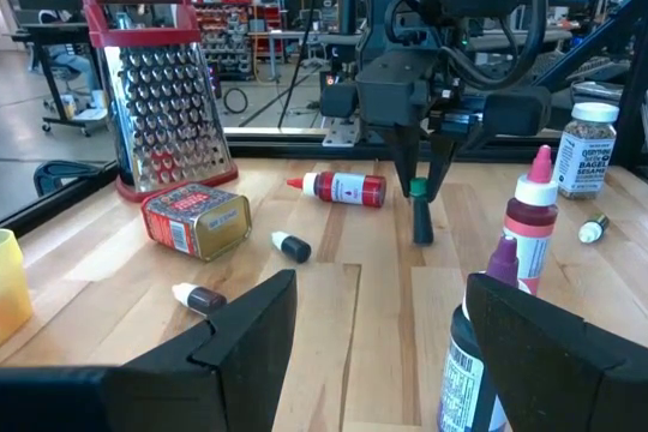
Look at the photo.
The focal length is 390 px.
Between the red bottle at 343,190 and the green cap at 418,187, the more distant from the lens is the red bottle.
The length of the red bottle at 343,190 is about 12.3 centimetres.
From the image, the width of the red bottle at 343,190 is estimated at 3.5 centimetres.
